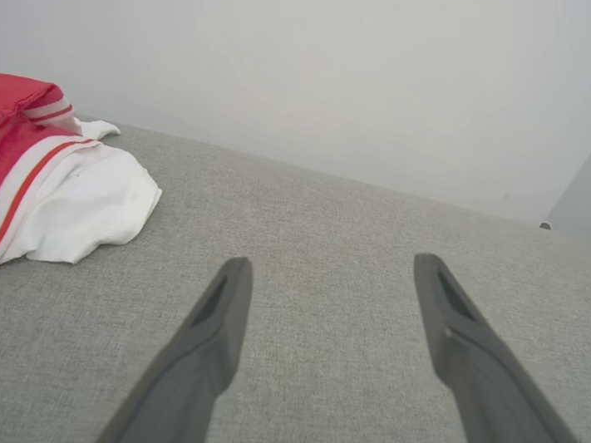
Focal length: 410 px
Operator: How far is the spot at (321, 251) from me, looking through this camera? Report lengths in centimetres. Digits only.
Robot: 32.4
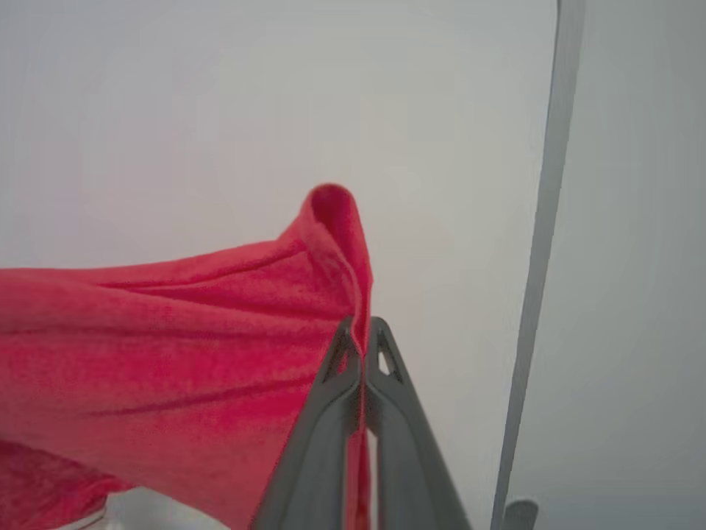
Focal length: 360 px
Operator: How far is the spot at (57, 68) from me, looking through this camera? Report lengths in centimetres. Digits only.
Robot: 38.5
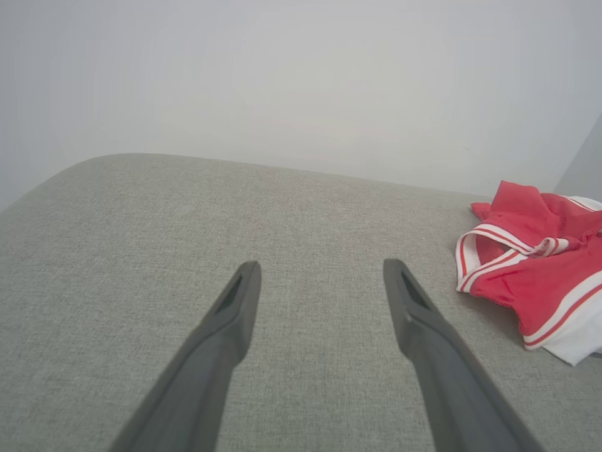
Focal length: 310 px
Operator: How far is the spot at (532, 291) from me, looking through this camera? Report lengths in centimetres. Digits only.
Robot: 23.2
